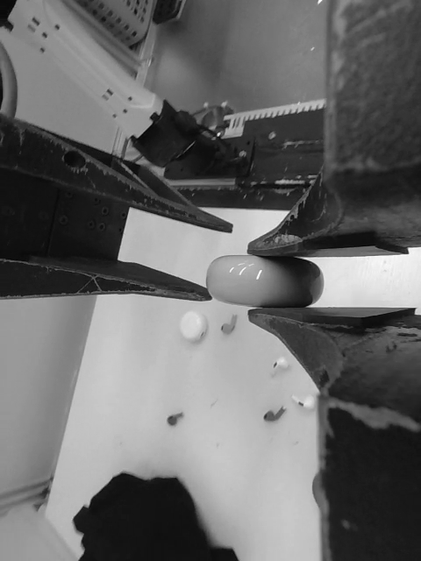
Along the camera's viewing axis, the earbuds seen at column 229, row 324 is 525 millimeters out.
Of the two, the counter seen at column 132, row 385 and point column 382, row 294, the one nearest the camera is point column 382, row 294.
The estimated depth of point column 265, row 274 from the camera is 123 millimeters.
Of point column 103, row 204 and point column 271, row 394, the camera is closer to point column 103, row 204.
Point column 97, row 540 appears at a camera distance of 479 millimeters.
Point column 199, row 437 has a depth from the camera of 526 millimeters.
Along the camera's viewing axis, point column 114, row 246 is 216 millimeters out.
